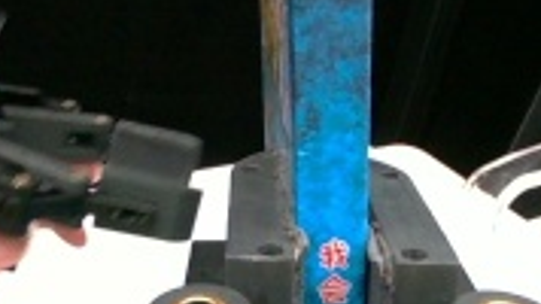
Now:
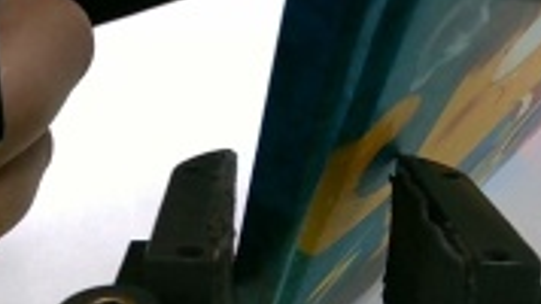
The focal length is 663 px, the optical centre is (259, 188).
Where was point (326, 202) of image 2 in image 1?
moved
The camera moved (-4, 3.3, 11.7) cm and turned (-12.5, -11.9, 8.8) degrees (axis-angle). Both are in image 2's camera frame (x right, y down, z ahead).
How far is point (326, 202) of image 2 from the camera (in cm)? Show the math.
Same point in image 1: it moved, so can't triangulate
Depth by eye ~ 11.2 cm
